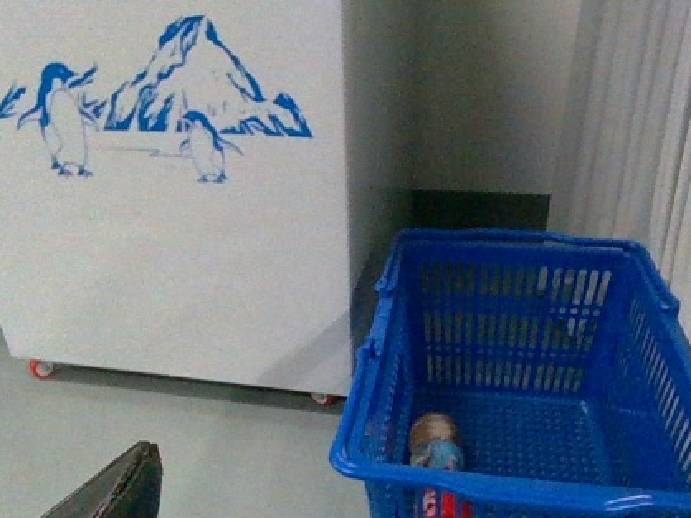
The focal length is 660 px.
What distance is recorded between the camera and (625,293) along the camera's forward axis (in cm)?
76.1

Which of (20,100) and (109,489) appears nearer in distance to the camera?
(109,489)

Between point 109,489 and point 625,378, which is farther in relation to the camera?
point 625,378

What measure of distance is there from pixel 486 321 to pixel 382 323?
23.5 centimetres

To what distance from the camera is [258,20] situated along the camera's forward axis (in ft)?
2.141

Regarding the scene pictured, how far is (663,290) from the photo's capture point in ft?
2.097

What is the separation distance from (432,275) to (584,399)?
0.270 meters

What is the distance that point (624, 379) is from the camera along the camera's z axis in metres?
0.741

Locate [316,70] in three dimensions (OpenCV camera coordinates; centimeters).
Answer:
(-2.8, -18.3, 66.6)

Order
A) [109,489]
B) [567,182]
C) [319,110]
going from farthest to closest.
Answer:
[567,182], [319,110], [109,489]

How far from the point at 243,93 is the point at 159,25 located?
0.101 metres

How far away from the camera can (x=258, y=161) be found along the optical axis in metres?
0.719

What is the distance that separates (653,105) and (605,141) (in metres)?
0.171

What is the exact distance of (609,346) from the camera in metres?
0.803

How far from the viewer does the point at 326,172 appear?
71.2 centimetres

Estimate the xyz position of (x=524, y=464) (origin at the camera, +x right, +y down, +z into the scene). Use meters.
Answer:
(0.220, 0.251, 0.779)

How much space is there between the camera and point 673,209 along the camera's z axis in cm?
68.1

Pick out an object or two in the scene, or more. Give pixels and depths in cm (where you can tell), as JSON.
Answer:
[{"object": "drink", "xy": [437, 441], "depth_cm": 75.5}, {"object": "blue basket", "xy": [505, 495]}]
